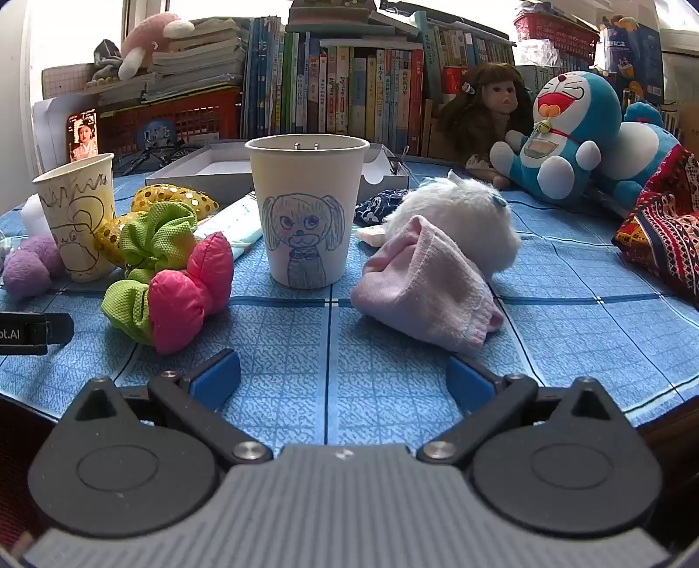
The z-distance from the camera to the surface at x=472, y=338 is 16 cm.
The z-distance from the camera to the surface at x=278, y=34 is 49 cm.
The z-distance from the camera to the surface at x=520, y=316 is 19 cm.
